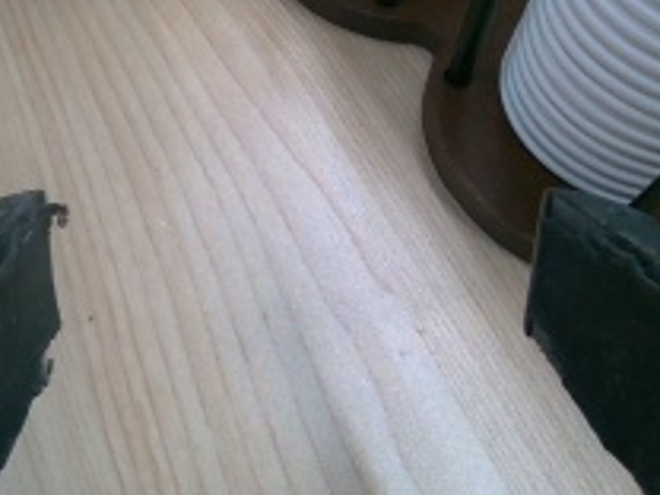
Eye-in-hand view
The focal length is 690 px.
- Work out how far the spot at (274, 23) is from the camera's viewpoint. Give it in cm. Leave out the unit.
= 23.3
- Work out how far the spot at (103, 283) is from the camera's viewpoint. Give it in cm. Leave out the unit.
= 18.7
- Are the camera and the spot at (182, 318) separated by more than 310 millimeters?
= No.
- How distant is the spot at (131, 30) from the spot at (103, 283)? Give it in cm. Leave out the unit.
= 9.5
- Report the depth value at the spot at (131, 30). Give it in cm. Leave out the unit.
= 22.8
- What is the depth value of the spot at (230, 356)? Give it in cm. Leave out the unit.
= 18.2
